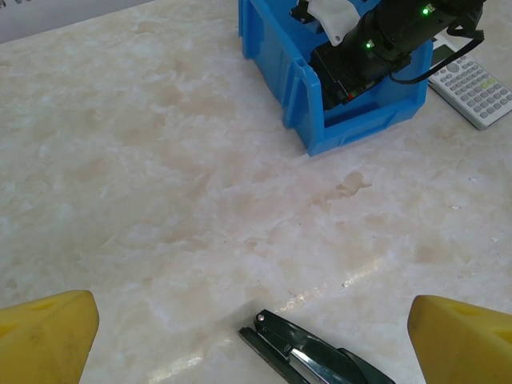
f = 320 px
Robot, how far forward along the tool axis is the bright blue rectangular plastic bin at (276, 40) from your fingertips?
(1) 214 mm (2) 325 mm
(2)
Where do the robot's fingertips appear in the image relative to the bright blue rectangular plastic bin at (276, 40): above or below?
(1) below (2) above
(1)
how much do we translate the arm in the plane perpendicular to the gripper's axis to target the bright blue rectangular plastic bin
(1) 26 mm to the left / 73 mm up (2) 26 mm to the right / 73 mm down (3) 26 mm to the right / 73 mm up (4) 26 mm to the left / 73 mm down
(3)
